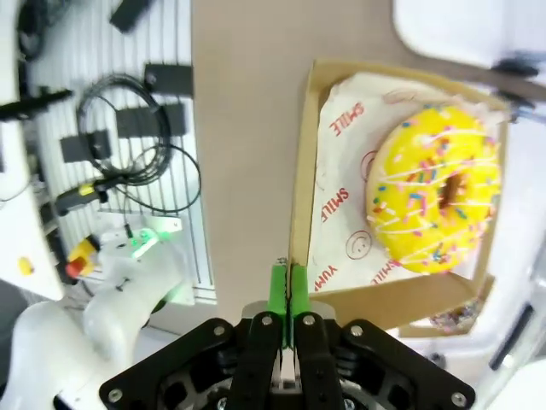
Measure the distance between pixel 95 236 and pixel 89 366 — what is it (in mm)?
398

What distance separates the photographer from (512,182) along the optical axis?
339 mm

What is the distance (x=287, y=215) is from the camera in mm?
425

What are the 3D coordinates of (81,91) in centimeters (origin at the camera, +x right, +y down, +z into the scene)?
(-41.2, -25.7, 54.4)

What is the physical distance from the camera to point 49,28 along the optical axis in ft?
1.558

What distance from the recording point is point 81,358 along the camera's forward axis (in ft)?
1.186

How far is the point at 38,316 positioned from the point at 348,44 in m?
0.540

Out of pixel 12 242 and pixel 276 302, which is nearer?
pixel 276 302

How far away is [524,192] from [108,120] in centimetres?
74.6

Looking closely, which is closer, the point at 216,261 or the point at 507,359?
the point at 507,359

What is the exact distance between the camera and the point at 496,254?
38.7 cm

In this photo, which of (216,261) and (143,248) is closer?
(216,261)

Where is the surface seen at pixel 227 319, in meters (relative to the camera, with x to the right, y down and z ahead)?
(-0.083, 0.192, 0.532)

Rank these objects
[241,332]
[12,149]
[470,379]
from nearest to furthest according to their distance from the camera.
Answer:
1. [241,332]
2. [470,379]
3. [12,149]

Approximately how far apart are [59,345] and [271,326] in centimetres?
40.1

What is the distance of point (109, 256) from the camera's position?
0.600m

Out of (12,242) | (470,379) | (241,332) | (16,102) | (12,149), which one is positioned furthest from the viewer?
(12,242)

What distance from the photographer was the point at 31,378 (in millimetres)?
281

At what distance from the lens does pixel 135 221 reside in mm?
638

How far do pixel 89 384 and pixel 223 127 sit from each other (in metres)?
0.433

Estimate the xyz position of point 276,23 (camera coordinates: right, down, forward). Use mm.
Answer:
(3, -221, 321)

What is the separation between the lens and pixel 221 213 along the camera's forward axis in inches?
17.39

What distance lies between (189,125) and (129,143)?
0.471 ft
